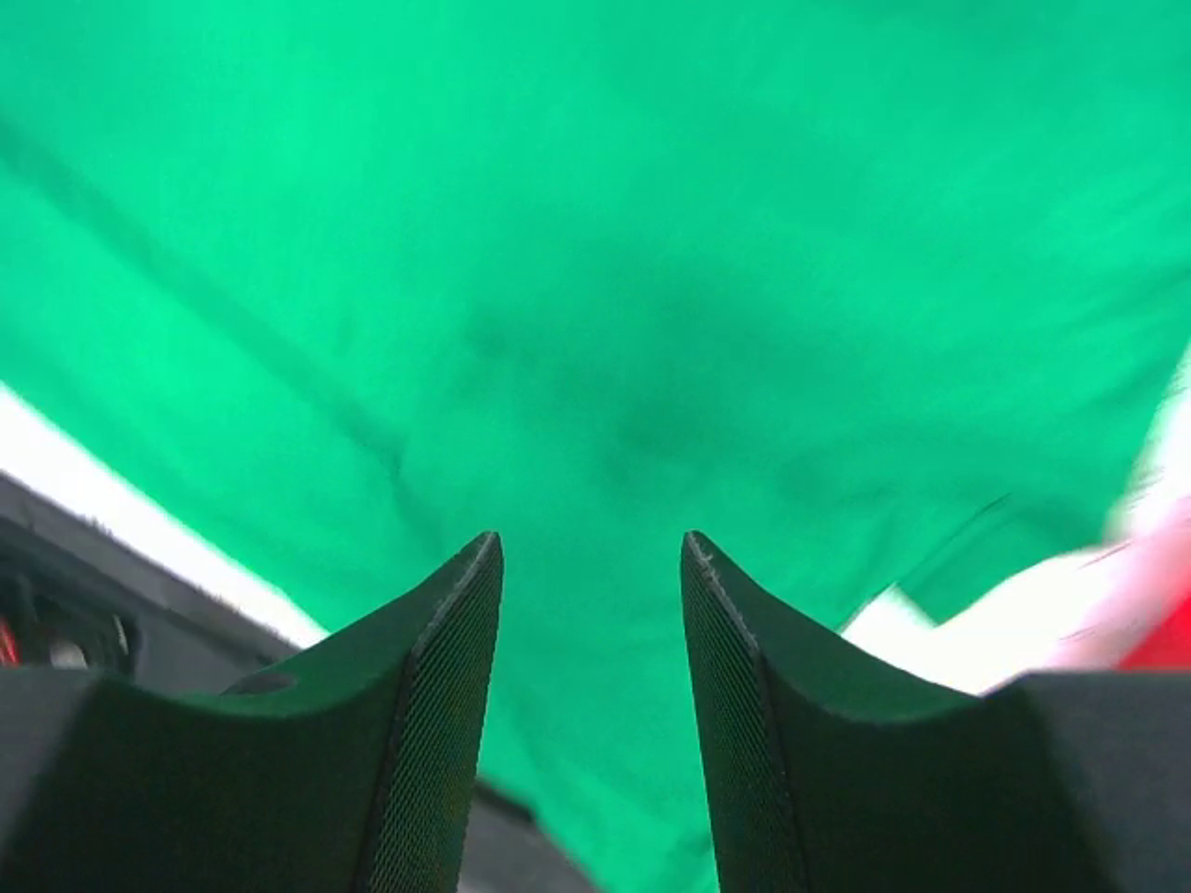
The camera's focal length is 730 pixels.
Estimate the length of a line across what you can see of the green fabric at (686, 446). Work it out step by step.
Real size ≈ 41.5 cm
Opposite edges: (88, 446), (1137, 446)
Apparent size = 1137 − 88 = 1049 px
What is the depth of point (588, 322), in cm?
26.3
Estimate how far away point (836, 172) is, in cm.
23.5
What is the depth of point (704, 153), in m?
0.242
